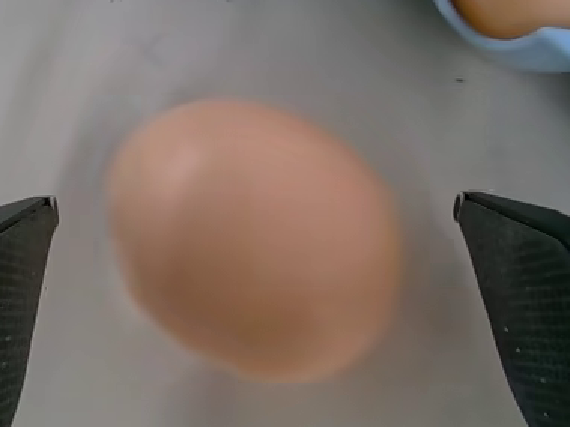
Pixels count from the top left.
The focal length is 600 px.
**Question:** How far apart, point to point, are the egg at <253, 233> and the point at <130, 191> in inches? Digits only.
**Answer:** 1.0

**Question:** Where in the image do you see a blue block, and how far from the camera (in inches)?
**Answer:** Not in view.

